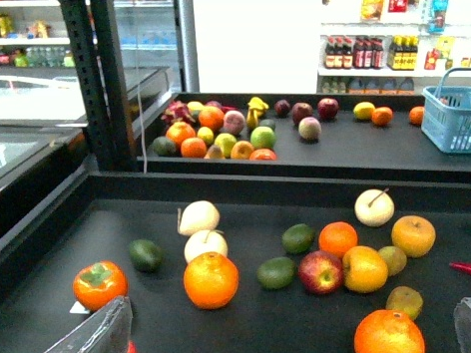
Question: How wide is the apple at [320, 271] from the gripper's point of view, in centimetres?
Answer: Around 7.8 cm, I'd say.

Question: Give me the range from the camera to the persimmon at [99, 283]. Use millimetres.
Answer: I'd say 678 mm.

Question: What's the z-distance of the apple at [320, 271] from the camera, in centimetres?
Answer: 71.1 cm, roughly.

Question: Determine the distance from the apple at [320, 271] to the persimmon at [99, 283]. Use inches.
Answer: Around 15.2 in.

